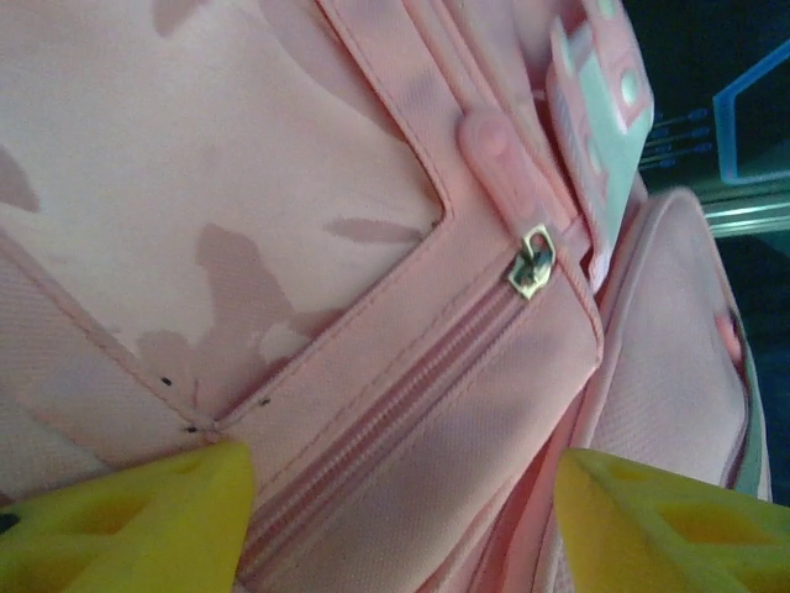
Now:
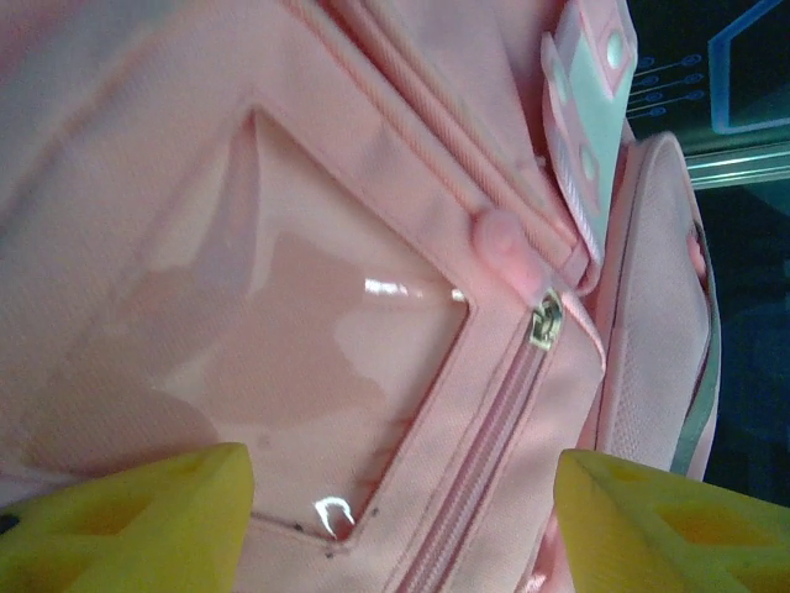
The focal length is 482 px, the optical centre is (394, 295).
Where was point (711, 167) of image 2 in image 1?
[722, 216]
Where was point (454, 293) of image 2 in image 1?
moved
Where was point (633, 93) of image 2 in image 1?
[646, 144]
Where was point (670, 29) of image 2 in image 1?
[677, 86]
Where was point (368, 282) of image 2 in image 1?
moved
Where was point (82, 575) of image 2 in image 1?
on the gripper
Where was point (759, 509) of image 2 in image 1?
on the gripper
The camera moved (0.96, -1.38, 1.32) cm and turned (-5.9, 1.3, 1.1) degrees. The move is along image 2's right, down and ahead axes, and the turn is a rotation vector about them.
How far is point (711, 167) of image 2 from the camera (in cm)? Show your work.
Match in image 1: (722, 216)
Lens distortion: small
Corrected for the turn = (722, 216) rotated by (5.9, -1.3, -1.1) degrees = (711, 159)
Disparity in y = 159 - 167 = -8 px, too small to triangulate
Depth ≈ 67.4 cm
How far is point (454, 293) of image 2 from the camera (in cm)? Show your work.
Match in image 1: it moved, so can't triangulate
Depth ≈ 12.4 cm
